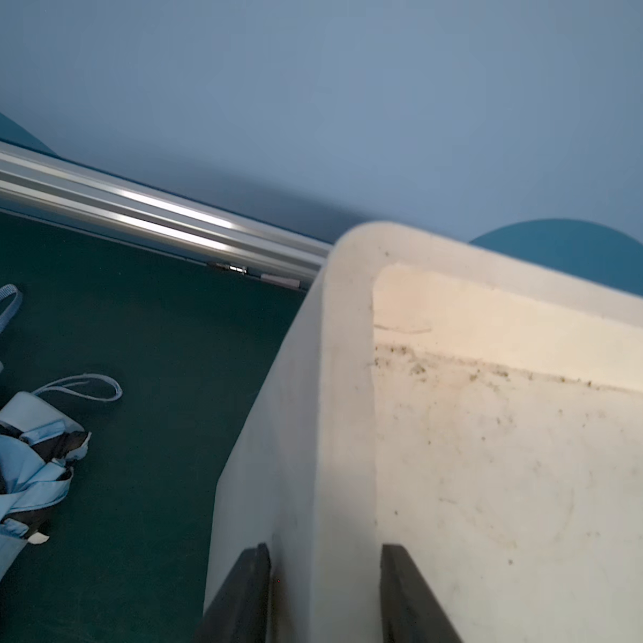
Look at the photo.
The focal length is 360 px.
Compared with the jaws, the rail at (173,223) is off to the left.
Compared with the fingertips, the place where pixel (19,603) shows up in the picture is lower.
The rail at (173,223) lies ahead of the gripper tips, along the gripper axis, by 292 mm.
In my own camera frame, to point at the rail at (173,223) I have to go up.
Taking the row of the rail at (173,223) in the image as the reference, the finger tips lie below it.
